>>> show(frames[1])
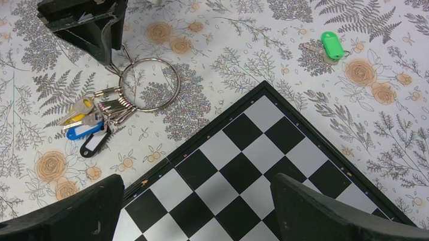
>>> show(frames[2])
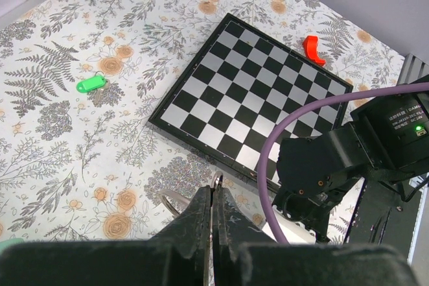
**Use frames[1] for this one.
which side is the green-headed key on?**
Right.

